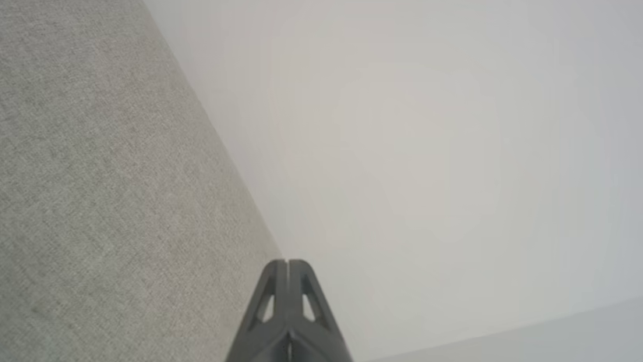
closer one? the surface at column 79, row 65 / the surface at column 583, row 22 the surface at column 79, row 65
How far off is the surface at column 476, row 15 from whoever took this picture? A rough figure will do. 521 millimeters
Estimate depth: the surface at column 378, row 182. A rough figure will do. 661 millimeters
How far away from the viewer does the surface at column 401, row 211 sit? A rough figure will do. 686 millimeters
